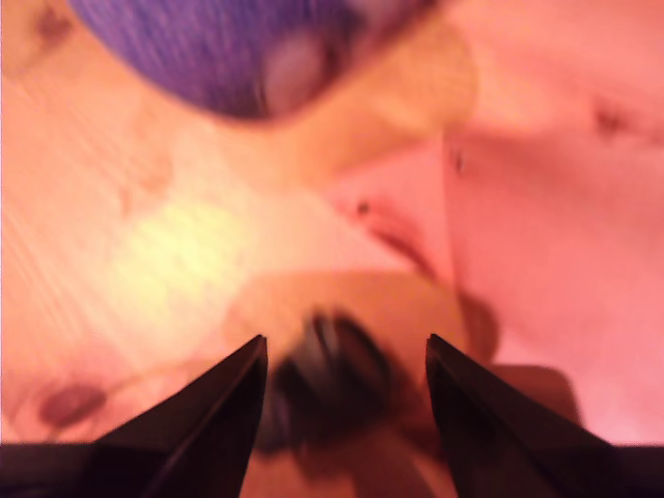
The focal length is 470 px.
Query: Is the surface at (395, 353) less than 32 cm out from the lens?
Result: yes
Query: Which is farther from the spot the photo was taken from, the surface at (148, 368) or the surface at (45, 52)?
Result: the surface at (45, 52)
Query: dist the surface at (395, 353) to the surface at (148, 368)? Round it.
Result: 9 cm
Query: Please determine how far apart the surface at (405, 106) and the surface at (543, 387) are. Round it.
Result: 12 cm
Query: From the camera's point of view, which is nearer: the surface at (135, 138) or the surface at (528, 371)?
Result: the surface at (528, 371)
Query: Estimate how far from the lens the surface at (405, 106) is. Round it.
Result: 20 cm
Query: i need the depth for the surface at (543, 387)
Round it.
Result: 14 cm
